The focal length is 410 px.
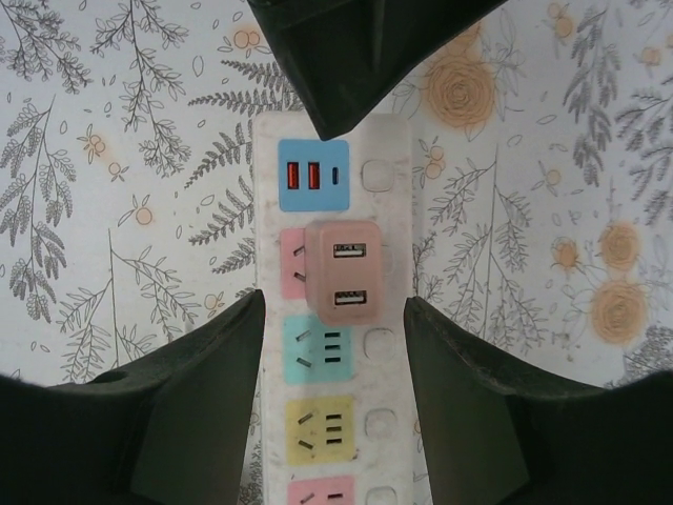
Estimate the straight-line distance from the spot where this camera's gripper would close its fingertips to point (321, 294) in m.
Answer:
0.008

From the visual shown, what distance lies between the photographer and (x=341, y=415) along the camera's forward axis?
0.678 feet

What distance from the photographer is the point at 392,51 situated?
0.114 m

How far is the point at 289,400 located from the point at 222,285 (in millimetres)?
70

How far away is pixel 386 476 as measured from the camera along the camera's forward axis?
0.212 m

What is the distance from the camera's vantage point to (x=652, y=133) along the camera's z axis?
261mm

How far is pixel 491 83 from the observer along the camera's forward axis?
242 mm

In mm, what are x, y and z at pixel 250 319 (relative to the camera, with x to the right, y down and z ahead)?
(-27, 21, 126)

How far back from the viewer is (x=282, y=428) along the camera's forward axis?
0.664 ft

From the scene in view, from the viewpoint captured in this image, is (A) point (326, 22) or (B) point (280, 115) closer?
(A) point (326, 22)

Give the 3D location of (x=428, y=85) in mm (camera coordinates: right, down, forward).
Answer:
(51, -94, 235)

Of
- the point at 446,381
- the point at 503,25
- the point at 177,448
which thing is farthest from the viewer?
the point at 503,25

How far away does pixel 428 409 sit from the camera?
0.110 metres

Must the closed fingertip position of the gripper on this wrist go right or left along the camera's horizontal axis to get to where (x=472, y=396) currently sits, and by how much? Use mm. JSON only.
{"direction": "right", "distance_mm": 26}

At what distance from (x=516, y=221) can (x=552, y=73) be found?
0.302 feet

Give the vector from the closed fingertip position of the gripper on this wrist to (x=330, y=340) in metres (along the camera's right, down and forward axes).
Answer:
(-0.002, 0.025, 0.055)

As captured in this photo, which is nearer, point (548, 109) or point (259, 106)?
point (259, 106)

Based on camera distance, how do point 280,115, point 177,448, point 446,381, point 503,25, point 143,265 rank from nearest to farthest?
point 177,448 → point 446,381 → point 280,115 → point 143,265 → point 503,25

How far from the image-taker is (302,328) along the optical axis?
201 mm

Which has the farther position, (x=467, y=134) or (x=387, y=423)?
(x=467, y=134)

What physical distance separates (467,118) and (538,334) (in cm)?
13.9

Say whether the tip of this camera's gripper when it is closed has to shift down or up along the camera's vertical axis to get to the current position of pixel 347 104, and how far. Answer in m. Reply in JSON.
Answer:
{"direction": "up", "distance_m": 0.065}

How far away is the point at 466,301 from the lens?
0.810 ft

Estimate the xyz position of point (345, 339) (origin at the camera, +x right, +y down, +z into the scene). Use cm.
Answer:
(0.3, 4.4, 20.5)

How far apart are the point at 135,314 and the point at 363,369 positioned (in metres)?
0.123

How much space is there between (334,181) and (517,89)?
13.3 centimetres

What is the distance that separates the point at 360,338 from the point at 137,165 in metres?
0.145
